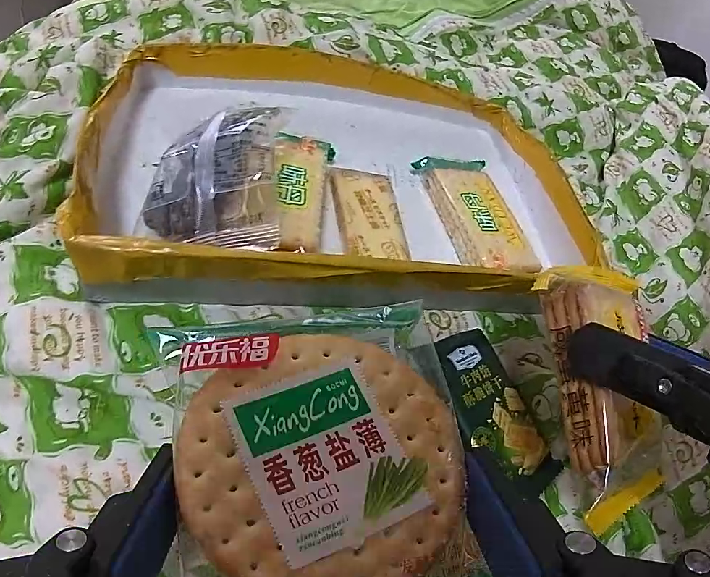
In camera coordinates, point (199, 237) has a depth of 18.0 centimetres.
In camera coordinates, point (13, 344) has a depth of 14.6 centimetres.
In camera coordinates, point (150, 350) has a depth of 17.0 centimetres.
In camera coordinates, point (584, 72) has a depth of 42.3 centimetres.
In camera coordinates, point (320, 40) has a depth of 31.8 centimetres.
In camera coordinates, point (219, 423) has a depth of 9.9 centimetres.
